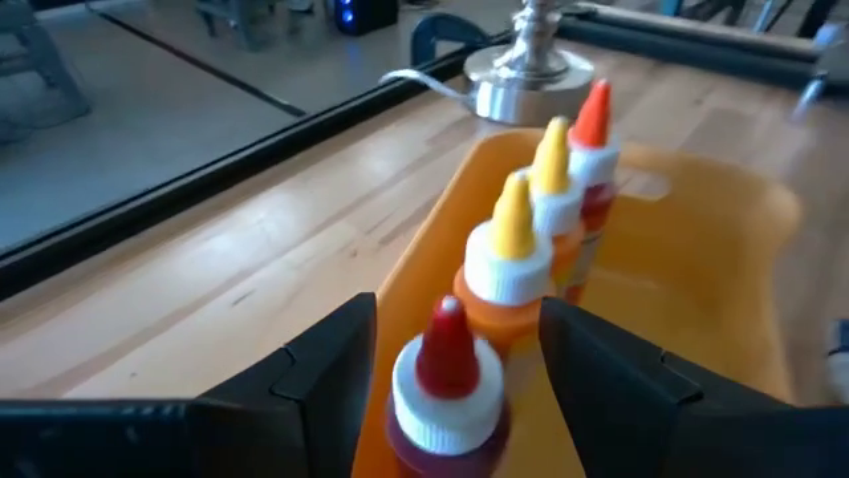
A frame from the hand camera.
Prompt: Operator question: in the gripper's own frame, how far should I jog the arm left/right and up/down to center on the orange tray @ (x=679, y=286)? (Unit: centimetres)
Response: In the tool frame, pointing the fingers straight at the orange tray @ (x=679, y=286) calls for a shift of 12.9 centimetres to the right and 4.8 centimetres down.

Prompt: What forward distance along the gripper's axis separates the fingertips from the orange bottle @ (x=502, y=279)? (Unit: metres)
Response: 0.026 metres or so.

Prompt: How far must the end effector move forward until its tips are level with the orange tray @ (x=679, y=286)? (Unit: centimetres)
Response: That'd be 11.7 centimetres.

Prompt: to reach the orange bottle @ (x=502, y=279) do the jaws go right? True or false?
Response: true

